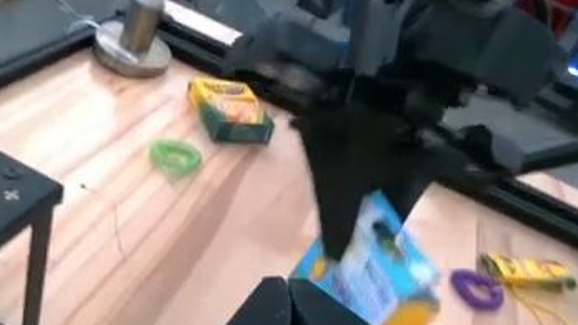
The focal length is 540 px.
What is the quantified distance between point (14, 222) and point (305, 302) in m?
0.192

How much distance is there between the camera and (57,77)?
599 millimetres

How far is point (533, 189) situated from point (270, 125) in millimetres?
373

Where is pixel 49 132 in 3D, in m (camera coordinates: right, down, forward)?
(-0.235, -0.030, 0.513)

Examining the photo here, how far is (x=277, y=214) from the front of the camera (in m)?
0.537

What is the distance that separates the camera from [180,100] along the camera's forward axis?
0.649 metres

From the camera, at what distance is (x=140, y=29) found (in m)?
0.650

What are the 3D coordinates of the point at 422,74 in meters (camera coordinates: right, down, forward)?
(0.066, -0.043, 0.282)

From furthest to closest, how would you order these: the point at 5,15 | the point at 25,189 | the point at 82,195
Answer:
the point at 5,15 → the point at 82,195 → the point at 25,189

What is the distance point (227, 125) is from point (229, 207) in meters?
0.118

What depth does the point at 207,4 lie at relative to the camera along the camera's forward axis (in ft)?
10.826

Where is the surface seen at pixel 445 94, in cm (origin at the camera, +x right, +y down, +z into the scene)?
(7.9, -3.4, 28.7)

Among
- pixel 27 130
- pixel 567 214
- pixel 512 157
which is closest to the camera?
pixel 512 157

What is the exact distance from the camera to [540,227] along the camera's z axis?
0.701 metres

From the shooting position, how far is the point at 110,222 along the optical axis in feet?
1.460

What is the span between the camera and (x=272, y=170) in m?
0.597

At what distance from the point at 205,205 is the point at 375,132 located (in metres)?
0.267

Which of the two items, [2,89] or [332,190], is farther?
[2,89]

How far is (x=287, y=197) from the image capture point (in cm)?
56.7

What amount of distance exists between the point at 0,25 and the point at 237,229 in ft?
7.620

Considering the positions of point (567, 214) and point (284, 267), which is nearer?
point (284, 267)

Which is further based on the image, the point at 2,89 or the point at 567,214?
the point at 567,214

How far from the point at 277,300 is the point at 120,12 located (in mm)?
734
